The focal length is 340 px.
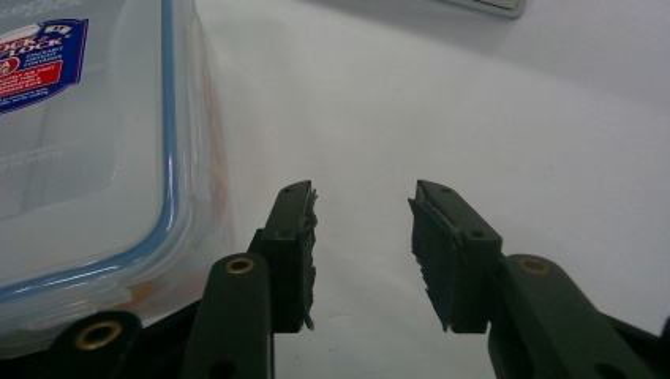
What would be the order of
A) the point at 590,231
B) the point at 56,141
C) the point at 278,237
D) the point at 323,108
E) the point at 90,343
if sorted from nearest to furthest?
1. the point at 90,343
2. the point at 278,237
3. the point at 56,141
4. the point at 590,231
5. the point at 323,108

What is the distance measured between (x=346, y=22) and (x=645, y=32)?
7.16 inches

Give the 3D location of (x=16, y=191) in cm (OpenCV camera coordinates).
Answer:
(-11.2, 0.1, 12.0)

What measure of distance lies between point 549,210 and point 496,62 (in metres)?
0.099

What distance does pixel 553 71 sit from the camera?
19.9cm

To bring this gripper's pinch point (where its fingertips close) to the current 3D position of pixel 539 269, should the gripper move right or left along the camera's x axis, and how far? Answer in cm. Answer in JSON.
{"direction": "right", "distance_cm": 3.2}

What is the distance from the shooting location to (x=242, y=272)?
0.069 m

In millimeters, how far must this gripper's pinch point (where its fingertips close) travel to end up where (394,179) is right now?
68

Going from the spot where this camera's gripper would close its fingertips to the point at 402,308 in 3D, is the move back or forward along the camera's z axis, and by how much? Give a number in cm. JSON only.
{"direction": "forward", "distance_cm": 3.4}

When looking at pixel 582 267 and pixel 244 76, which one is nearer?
pixel 582 267

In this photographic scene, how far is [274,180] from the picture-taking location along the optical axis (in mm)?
183

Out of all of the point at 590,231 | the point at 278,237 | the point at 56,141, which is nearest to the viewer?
the point at 278,237

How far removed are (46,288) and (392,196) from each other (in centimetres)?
13.7

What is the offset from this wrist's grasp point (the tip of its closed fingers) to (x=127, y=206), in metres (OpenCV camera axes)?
(-0.077, -0.001, 0.001)

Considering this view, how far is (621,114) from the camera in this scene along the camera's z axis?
0.180 metres

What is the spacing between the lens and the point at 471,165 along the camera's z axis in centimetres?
17.6

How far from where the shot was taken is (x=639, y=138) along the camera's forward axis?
0.173m

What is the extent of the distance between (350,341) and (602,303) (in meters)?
0.105

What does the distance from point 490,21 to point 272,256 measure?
0.740 ft

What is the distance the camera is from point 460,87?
20.0 cm

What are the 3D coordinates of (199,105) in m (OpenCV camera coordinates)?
(-0.055, -0.034, 0.140)

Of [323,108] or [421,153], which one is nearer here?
[421,153]

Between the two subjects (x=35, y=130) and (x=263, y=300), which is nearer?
(x=263, y=300)

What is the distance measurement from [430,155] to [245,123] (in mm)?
108

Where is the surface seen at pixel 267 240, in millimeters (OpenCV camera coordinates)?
(-15, 11, 76)

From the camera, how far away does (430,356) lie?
0.451 ft

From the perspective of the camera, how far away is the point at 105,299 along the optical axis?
110mm
